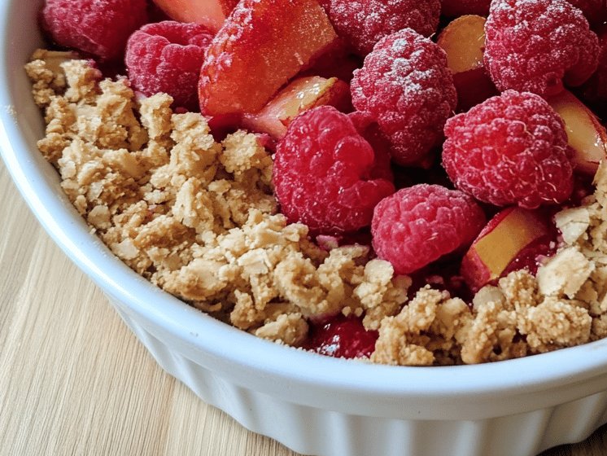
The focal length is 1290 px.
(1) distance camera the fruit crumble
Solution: 249 mm
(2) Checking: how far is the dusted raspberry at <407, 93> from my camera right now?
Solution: 247 mm
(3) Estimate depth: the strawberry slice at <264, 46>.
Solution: 259 mm
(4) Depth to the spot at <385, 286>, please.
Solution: 238 mm
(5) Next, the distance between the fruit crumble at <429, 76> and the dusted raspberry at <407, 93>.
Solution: 6 mm
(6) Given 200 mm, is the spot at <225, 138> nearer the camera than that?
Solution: No
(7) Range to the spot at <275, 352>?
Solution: 228 mm
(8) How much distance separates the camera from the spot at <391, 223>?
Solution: 239 mm
